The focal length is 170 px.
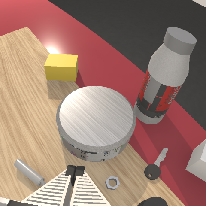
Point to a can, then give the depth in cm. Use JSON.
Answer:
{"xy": [95, 122], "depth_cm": 16.9}

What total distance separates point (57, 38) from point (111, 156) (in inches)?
10.55

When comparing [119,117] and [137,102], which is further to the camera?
[137,102]

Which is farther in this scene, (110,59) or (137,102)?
(110,59)

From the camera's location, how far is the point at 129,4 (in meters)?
2.46

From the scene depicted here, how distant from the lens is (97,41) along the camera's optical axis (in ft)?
1.09

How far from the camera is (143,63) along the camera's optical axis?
1.44 metres

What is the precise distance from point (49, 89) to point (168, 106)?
16.2 cm

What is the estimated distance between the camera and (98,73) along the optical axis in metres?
0.27

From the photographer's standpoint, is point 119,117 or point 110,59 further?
point 110,59

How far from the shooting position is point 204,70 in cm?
149.6

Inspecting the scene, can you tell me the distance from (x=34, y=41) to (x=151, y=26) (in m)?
1.99

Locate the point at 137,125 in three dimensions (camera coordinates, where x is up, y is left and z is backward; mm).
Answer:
(-29, -43, -215)

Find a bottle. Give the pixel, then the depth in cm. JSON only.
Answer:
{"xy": [164, 75], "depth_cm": 15.6}

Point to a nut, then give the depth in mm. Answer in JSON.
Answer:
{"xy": [114, 179], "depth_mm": 164}

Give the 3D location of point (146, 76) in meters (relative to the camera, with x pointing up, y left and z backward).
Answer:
(0.028, -0.047, -0.179)

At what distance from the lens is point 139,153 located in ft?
0.62

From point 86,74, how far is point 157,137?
0.467 feet

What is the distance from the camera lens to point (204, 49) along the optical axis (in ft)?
5.89

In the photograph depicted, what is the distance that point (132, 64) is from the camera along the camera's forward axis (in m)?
0.29

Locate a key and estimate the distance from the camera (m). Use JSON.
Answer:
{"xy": [155, 166], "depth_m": 0.177}

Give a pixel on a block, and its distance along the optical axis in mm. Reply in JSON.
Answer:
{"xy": [61, 67], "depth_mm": 232}
